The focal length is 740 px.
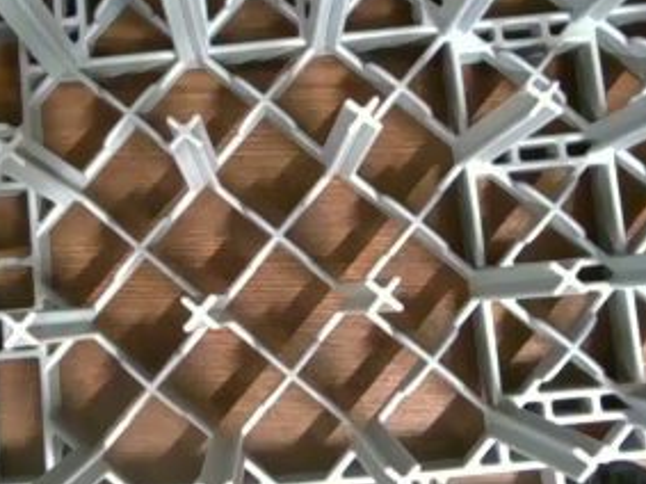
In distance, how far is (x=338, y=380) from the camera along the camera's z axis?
30.5 cm

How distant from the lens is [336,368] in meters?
0.305

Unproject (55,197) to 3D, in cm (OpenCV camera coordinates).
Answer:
(-10.0, -1.7, 26.8)

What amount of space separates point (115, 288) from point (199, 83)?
93 millimetres

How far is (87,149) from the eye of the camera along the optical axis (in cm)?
30.4

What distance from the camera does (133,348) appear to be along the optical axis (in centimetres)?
29.8

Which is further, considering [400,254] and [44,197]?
[400,254]

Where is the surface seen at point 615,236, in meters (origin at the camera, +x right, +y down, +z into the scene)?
(0.113, -0.002, 0.303)

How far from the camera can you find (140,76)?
0.302 m

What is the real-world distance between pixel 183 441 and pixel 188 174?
11.2 centimetres

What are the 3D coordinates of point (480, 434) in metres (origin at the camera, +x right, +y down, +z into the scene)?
(0.062, 0.077, 0.306)

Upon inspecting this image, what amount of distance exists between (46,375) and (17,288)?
3.8 cm

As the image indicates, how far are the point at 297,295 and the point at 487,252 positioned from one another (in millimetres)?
78

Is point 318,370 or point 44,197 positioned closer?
point 44,197

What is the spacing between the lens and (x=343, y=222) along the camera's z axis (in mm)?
310

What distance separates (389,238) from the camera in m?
0.311

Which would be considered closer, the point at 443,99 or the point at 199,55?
the point at 199,55

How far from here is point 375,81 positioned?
0.301 metres

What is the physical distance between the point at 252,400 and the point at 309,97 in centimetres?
12.8

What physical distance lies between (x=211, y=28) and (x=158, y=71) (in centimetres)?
2.9

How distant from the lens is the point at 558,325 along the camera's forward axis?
304 mm
